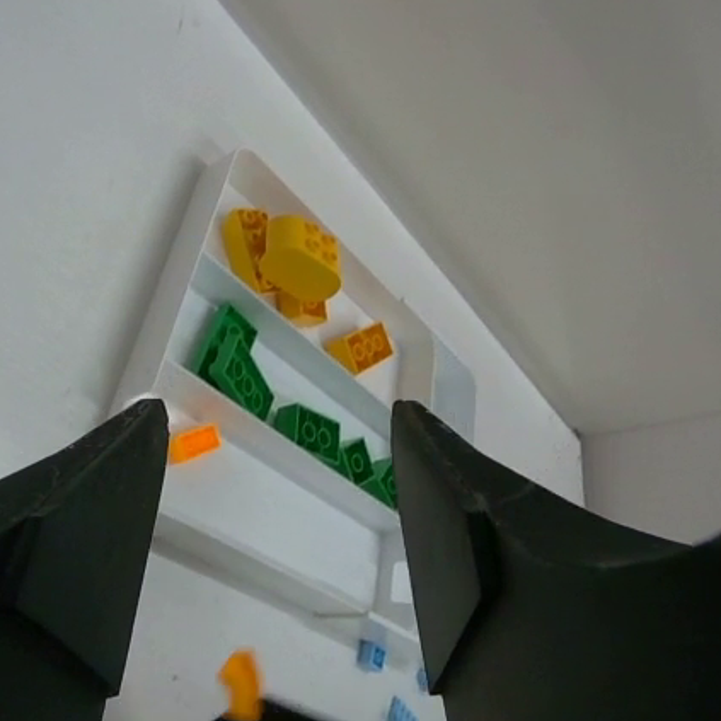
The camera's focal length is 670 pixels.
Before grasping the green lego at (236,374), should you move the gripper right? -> nope
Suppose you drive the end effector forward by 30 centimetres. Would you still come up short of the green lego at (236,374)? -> nope
